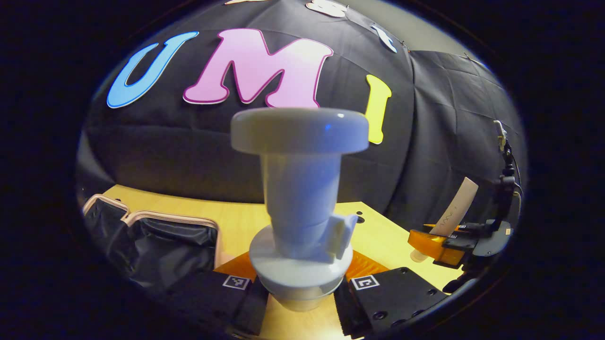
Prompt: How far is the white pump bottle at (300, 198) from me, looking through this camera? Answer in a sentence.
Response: The image puts the white pump bottle at (300, 198) at a depth of 5.5 centimetres.

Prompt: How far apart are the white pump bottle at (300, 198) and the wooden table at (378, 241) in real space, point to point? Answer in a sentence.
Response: The straight-line distance between the white pump bottle at (300, 198) and the wooden table at (378, 241) is 43.1 centimetres.

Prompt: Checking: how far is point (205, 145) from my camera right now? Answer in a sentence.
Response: The z-distance from the camera to point (205, 145) is 31.1 centimetres.

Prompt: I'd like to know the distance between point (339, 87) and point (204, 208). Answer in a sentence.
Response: distance from point (339, 87) to point (204, 208) is roughly 57.4 centimetres

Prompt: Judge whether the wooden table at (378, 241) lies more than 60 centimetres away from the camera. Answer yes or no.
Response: No.

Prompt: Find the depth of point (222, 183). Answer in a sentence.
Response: Point (222, 183) appears at a camera distance of 36.8 centimetres.

